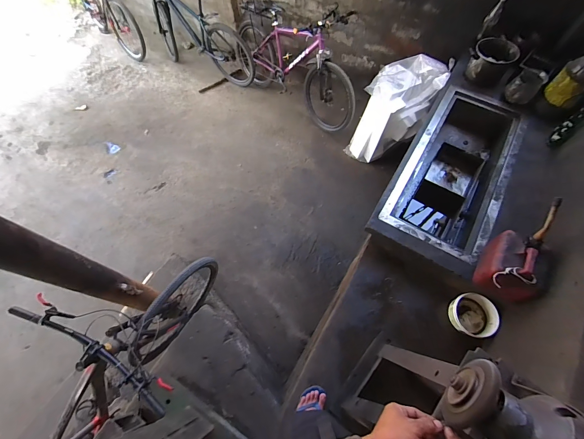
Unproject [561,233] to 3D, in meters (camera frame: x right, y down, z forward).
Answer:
(1.084, 0.055, 1.114)

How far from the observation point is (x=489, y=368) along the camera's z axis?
462mm

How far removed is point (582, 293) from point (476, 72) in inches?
68.06

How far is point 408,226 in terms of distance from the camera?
1531 mm

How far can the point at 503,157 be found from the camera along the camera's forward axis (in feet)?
6.102

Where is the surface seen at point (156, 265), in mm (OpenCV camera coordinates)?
(-1220, 415, 2492)

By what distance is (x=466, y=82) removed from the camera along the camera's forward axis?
2118mm

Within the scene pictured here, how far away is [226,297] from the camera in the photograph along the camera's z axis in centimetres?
242.6

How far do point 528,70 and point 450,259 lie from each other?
1.714m

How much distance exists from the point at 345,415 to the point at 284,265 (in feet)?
4.390

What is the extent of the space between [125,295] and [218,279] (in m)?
1.092

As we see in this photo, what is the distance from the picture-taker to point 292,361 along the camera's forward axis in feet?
6.952

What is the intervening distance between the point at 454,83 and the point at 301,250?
1790mm

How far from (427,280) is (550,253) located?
1.736 feet

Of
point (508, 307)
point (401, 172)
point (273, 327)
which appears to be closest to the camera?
point (508, 307)

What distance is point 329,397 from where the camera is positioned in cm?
129.1

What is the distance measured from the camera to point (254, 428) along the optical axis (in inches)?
48.58

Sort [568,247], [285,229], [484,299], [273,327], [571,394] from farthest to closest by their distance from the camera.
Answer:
1. [285,229]
2. [273,327]
3. [484,299]
4. [568,247]
5. [571,394]

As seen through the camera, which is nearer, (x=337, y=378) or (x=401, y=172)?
(x=337, y=378)

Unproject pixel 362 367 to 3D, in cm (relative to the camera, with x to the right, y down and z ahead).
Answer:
(34.7, 72.5, 135.8)

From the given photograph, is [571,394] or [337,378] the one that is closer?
[571,394]

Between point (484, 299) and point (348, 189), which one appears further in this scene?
point (348, 189)

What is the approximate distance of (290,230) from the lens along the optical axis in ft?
8.750
